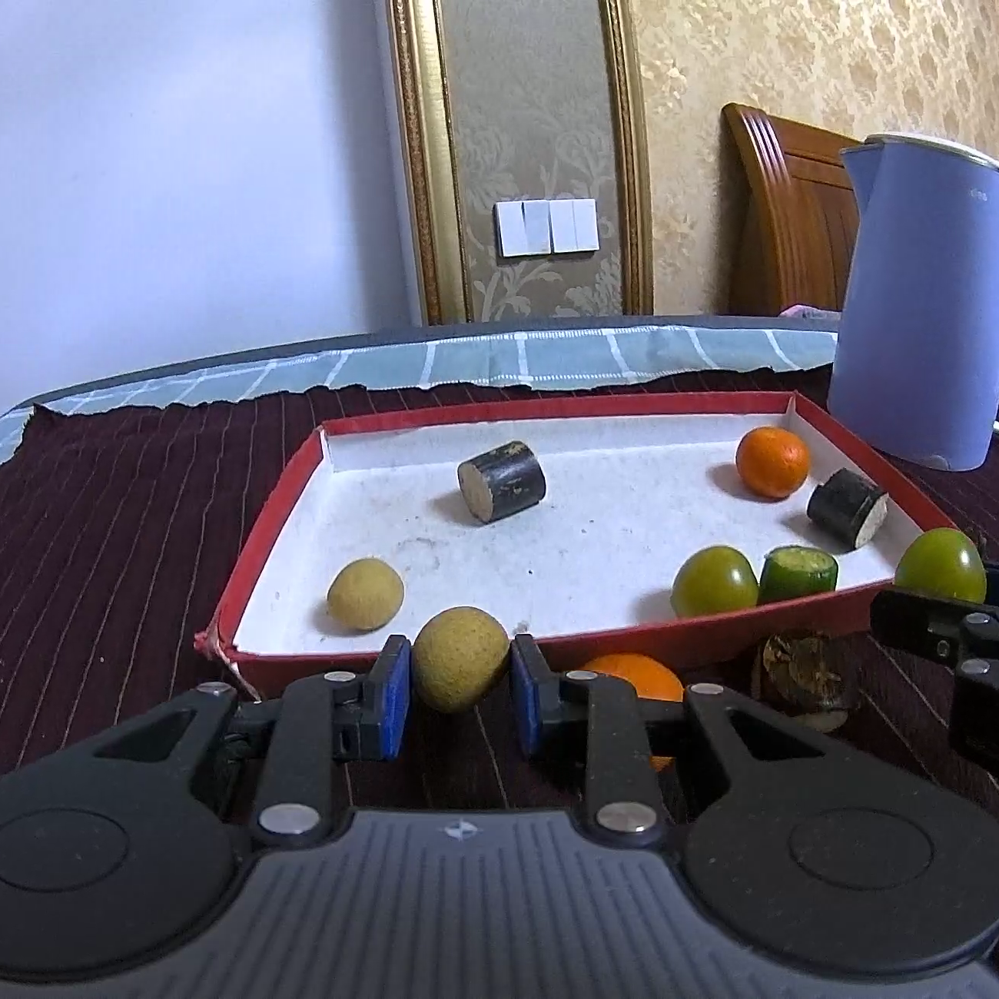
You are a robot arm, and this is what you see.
If this photo were flipped upside down, would the tan longan-like fruit at (462, 669) appear above the dark cylinder at (502, 482)?
yes

Taking error as where the robot ended minus where it should be, in image x increasing rightward: if it should be at the tan longan-like fruit at (462, 669) but ended at the orange at (773, 462), is the error positive or negative?
positive

